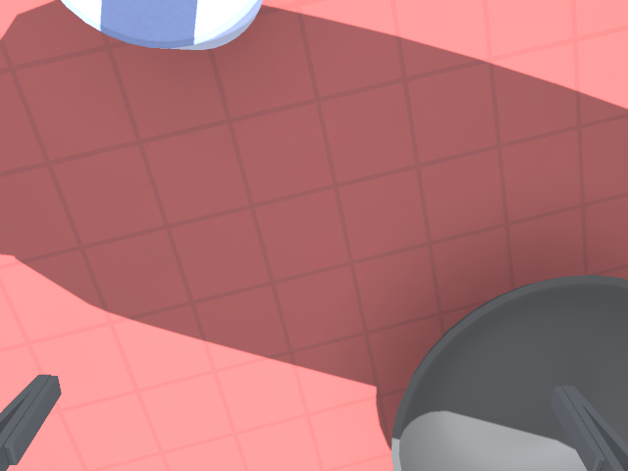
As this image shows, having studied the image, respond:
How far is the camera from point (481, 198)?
8.23 inches

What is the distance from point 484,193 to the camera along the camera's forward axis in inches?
8.21

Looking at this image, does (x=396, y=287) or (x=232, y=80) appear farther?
(x=396, y=287)

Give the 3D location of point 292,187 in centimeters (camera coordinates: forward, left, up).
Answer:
(19.9, 0.8, 1.7)

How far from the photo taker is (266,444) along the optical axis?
0.765 feet

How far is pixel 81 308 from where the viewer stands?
0.668 feet

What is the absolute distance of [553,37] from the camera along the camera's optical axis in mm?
193

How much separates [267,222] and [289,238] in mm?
11

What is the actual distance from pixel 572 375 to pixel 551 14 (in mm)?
149

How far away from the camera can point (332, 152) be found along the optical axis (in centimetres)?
19.6

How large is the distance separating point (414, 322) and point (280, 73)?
0.112 metres

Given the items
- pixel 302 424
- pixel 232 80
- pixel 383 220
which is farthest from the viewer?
pixel 302 424

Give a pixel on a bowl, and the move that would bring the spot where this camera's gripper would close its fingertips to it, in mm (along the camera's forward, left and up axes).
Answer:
(516, 380), offset (121, -89, -30)

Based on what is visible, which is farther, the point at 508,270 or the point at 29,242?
the point at 508,270

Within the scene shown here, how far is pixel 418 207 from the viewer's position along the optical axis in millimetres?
207

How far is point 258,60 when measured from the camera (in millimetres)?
183

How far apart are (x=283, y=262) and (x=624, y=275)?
0.144 metres

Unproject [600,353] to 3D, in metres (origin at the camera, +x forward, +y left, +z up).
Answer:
(0.233, -0.123, -0.051)
